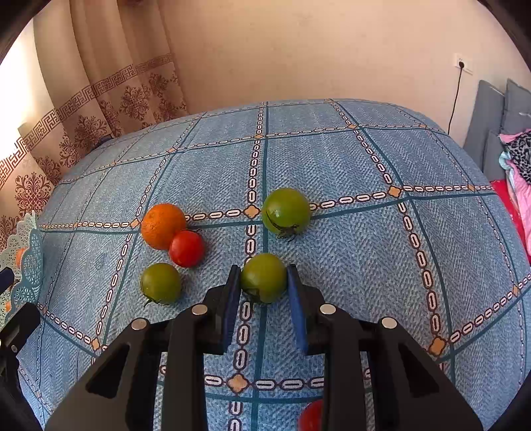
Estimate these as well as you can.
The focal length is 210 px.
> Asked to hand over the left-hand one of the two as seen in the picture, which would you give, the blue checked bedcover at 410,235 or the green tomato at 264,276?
the green tomato
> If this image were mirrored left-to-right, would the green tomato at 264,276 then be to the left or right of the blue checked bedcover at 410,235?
right
